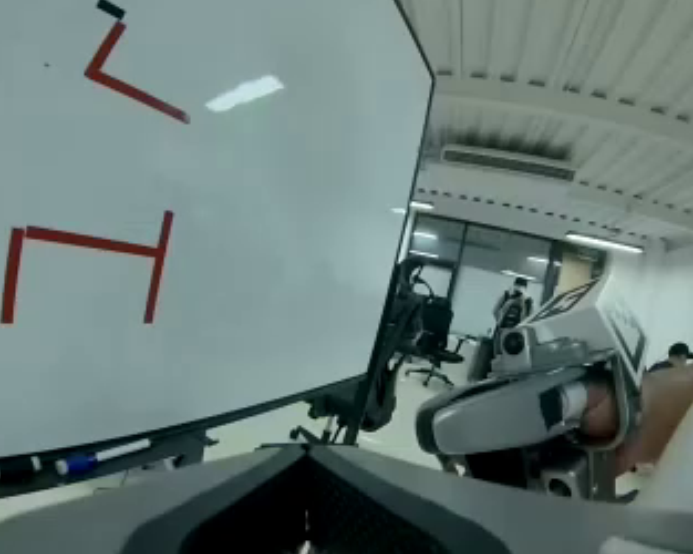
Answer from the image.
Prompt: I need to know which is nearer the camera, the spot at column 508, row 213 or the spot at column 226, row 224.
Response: Pretty sure it's the spot at column 226, row 224.

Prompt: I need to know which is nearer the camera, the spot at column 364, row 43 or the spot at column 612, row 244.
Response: Pretty sure it's the spot at column 364, row 43.

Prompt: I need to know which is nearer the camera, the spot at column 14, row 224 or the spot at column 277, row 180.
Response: Pretty sure it's the spot at column 14, row 224.

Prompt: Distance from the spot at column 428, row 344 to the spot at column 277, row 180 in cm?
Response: Just about 414.7 cm.

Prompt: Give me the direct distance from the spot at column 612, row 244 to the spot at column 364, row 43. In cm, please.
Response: roughly 570.4 cm

